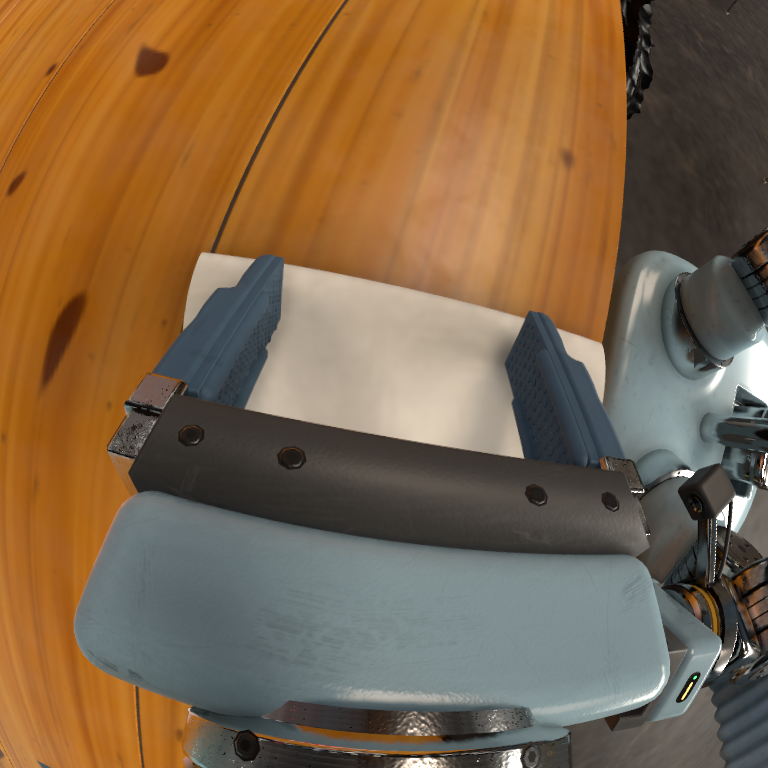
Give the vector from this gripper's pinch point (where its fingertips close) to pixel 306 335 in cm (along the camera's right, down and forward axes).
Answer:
(-3.9, 0.8, 0.7)

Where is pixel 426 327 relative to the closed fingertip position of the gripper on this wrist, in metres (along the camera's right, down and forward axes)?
(0.010, 0.005, 0.008)

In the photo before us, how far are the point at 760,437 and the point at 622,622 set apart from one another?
0.574 metres

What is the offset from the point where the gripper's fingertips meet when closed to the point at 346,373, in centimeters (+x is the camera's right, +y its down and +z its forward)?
(-2.2, 2.4, 0.6)

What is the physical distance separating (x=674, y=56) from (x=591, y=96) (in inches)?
78.33

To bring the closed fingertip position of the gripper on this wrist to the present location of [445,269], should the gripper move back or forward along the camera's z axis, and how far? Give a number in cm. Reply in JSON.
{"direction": "forward", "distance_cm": 2.5}

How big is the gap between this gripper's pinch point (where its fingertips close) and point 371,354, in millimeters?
21

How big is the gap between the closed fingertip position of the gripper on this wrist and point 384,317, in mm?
9

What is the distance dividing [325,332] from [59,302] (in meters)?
0.152

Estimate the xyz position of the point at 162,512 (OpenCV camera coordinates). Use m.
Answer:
(-0.032, 0.018, 0.049)

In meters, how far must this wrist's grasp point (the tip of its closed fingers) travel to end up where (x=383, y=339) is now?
0.014

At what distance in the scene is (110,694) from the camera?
16.2 centimetres

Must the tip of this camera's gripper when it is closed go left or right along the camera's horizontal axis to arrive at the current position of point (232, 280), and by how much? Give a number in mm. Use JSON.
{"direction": "left", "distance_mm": 70}

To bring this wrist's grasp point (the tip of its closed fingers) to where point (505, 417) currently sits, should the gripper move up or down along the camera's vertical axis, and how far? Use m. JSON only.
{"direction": "down", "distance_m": 0.042}

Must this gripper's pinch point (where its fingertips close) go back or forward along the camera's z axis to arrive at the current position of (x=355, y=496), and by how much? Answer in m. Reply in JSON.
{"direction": "back", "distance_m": 0.092}

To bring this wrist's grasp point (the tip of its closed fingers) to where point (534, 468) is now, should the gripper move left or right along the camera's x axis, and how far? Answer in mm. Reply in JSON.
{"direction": "right", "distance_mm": 21}

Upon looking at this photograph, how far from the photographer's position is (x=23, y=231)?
0.154m

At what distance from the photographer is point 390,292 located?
0.159m

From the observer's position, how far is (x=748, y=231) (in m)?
1.044

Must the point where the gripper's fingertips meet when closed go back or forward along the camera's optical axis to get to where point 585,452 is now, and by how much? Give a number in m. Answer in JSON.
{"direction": "back", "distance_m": 0.059}
